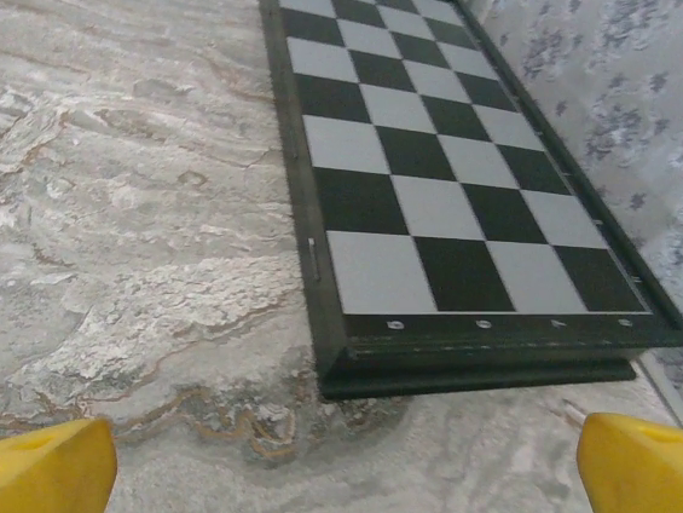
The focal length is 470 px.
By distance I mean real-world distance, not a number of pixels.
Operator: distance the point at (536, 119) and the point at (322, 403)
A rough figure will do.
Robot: ~25 centimeters
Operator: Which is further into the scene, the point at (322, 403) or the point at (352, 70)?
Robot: the point at (352, 70)
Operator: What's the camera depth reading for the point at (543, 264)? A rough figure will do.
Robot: ~23 centimeters
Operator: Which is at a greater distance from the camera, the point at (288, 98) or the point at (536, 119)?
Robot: the point at (536, 119)
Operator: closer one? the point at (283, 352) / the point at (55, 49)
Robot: the point at (283, 352)
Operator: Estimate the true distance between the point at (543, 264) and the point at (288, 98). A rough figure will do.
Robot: ~16 centimeters
